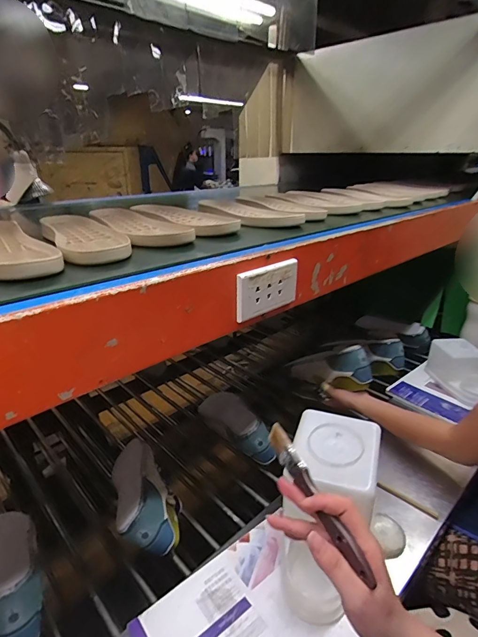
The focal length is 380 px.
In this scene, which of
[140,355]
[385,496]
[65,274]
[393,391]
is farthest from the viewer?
[393,391]

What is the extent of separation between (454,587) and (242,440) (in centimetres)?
45.0

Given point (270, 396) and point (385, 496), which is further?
point (270, 396)

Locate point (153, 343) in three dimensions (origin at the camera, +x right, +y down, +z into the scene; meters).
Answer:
(-0.100, 0.029, 0.440)

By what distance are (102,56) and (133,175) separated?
148.1 cm

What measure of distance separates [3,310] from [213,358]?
1.11 m

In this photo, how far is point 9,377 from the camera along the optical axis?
34.0cm

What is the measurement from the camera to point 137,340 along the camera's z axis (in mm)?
424

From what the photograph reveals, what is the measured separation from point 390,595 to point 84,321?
1.248 feet

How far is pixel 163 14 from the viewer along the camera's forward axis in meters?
0.34

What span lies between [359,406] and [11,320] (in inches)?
31.48

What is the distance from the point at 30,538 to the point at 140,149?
100.50 inches

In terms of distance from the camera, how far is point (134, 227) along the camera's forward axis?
68.7 cm

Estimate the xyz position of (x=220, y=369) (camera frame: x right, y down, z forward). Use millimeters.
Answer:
(-73, 199, 1469)

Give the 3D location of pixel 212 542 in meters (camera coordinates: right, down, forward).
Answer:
(-0.048, 0.410, 0.686)

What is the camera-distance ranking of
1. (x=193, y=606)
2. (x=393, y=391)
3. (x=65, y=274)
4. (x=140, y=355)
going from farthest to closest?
(x=393, y=391) → (x=193, y=606) → (x=65, y=274) → (x=140, y=355)

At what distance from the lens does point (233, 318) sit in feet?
1.73

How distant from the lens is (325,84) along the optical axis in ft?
4.41

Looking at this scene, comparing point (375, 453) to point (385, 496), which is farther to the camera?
point (385, 496)

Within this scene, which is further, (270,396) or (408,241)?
(270,396)

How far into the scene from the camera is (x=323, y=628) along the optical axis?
50.2cm

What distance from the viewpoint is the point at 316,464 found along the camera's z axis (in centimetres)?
55.4

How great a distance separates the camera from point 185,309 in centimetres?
46.1
